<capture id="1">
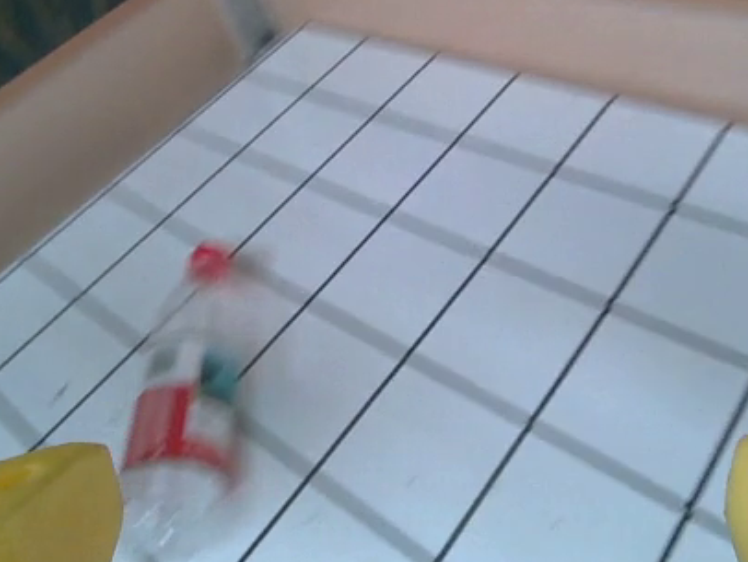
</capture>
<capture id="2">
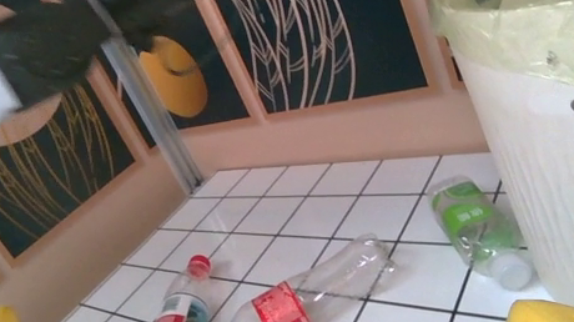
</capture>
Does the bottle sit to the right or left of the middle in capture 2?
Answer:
right
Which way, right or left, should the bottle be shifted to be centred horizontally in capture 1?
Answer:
right
